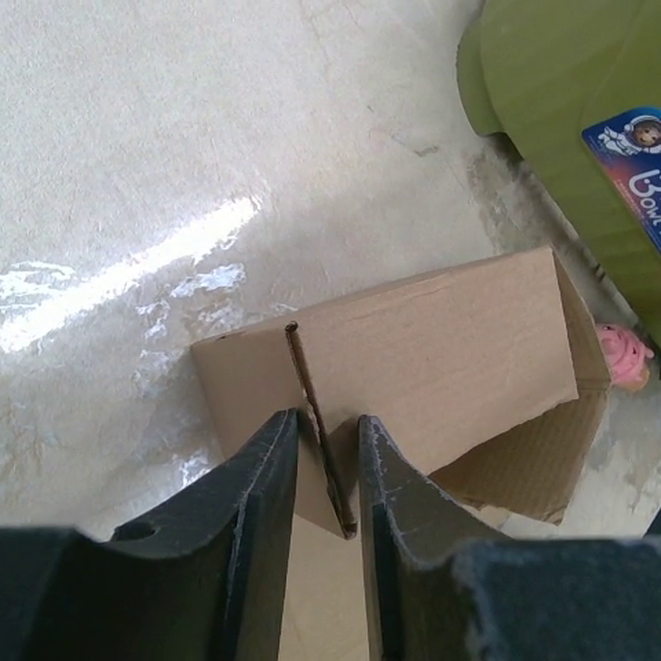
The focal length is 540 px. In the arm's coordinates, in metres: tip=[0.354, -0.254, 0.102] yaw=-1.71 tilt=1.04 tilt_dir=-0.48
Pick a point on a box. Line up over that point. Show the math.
Box: at (477, 361)
Going straight down, the gripper lands at: (326, 423)
Error right in the picture ≈ 0.052 m
Error up in the picture ≈ 0.018 m
Picture right, in the arm's axes = (cos(yaw), sin(yaw)) = (cos(-1.71), sin(-1.71)) = (-0.139, -0.990)
Picture up, in the arm's axes = (-sin(yaw), cos(yaw)) = (0.990, -0.139)
Move = error right × picture right + error up × picture up = 0.052 × (-0.139, -0.990) + 0.018 × (0.990, -0.139) = (0.011, -0.054) m
New position = tip + move = (0.354, -0.254) + (0.011, -0.054) = (0.365, -0.308) m
Length of the move = √(0.011² + (-0.054)²) = 0.055 m
Lined up to begin with (within 0.02 m)? 0.055 ≥ 0.02, so no
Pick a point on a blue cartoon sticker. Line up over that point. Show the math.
Blue cartoon sticker: at (632, 145)
Going straight down, the gripper lands at: (326, 423)
Error right in the picture ≈ 0.171 m
Error up in the picture ≈ 0.128 m
Picture right, in the arm's axes = (cos(yaw), sin(yaw)) = (cos(-1.71), sin(-1.71)) = (-0.139, -0.990)
Picture up, in the arm's axes = (-sin(yaw), cos(yaw)) = (0.990, -0.139)
Move = error right × picture right + error up × picture up = 0.171 × (-0.139, -0.990) + 0.128 × (0.990, -0.139) = (0.103, -0.187) m
New position = tip + move = (0.354, -0.254) + (0.103, -0.187) = (0.457, -0.441) m
Length of the move = √(0.103² + (-0.187)²) = 0.213 m
Lined up to begin with (within 0.02 m)? 0.213 ≥ 0.02, so no
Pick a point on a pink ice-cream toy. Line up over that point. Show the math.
Pink ice-cream toy: at (627, 354)
Going straight down, the gripper lands at: (326, 423)
Error right in the picture ≈ 0.240 m
Error up in the picture ≈ 0.033 m
Picture right, in the arm's axes = (cos(yaw), sin(yaw)) = (cos(-1.71), sin(-1.71)) = (-0.139, -0.990)
Picture up, in the arm's axes = (-sin(yaw), cos(yaw)) = (0.990, -0.139)
Move = error right × picture right + error up × picture up = 0.240 × (-0.139, -0.990) + 0.033 × (0.990, -0.139) = (-0.001, -0.242) m
New position = tip + move = (0.354, -0.254) + (-0.001, -0.242) = (0.353, -0.496) m
Length of the move = √((-0.001)² + (-0.242)²) = 0.242 m
Lined up to begin with (within 0.02 m)? 0.242 ≥ 0.02, so no
